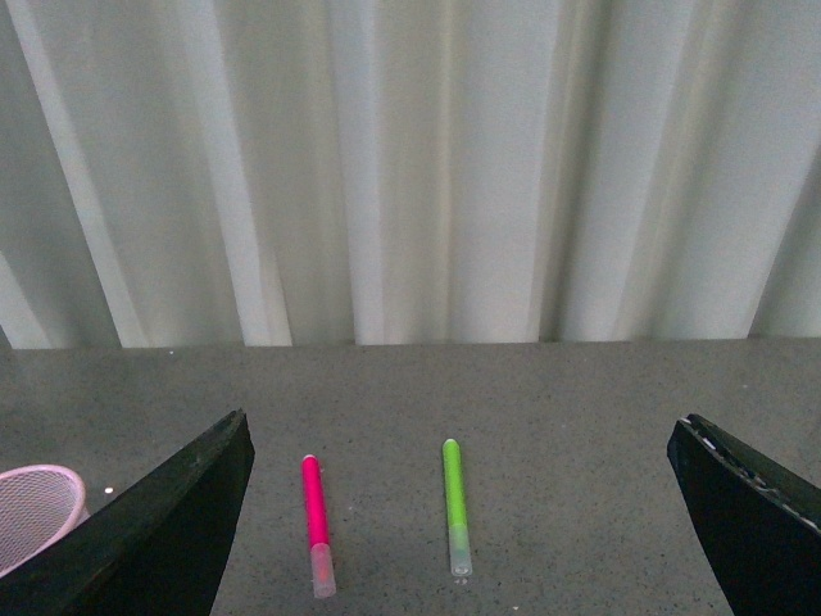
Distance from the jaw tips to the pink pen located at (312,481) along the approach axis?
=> Roughly 23.2 cm.
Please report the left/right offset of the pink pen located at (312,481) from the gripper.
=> Around 9.4 cm left.
